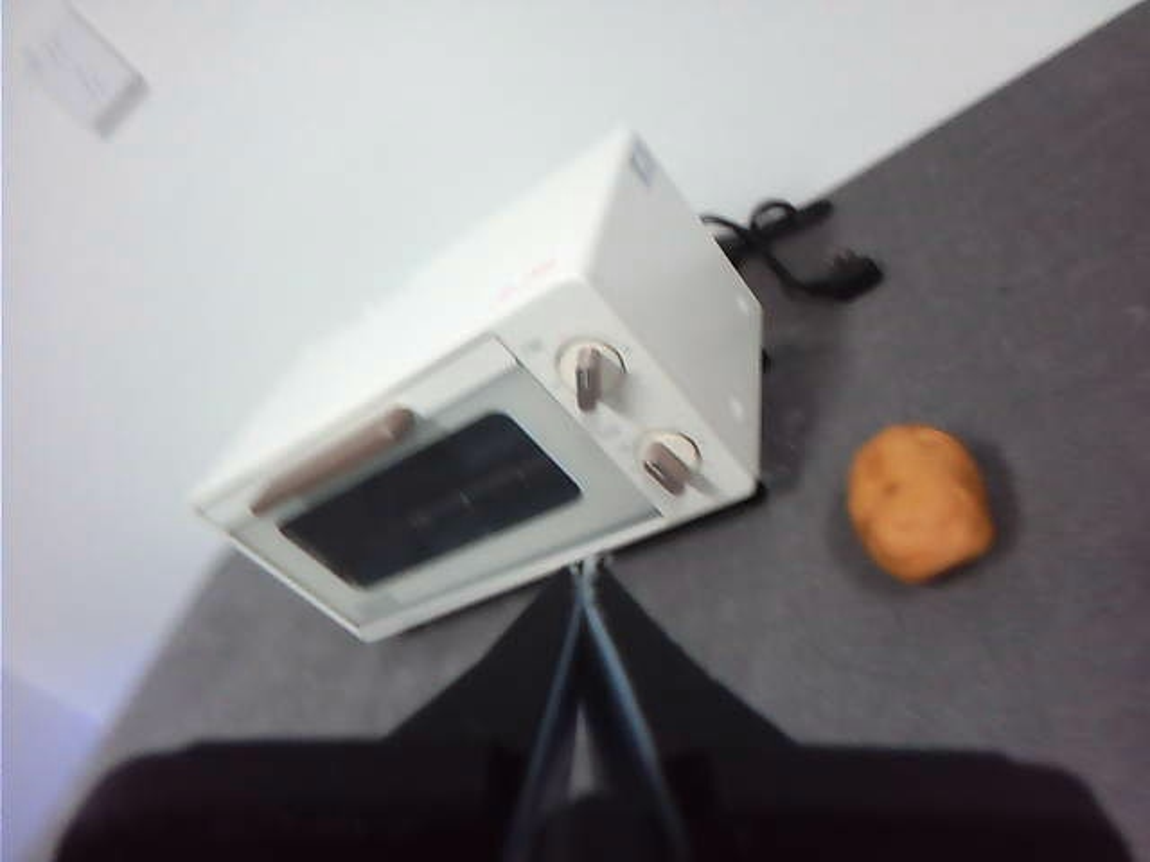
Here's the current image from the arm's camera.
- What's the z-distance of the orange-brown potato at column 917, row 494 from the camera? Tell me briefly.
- Estimated at 0.369 m.
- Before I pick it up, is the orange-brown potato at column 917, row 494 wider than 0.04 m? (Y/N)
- Y
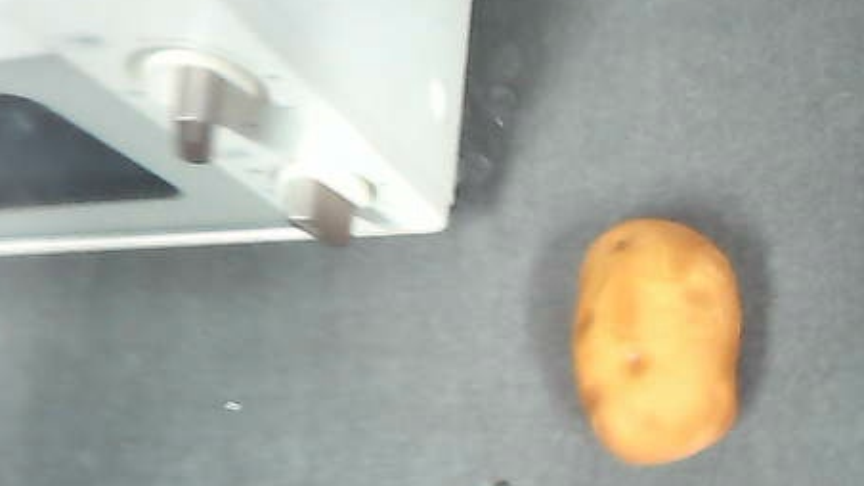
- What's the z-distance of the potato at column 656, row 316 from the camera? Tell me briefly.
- Estimated at 0.295 m.
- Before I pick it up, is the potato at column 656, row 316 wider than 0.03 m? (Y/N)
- Y
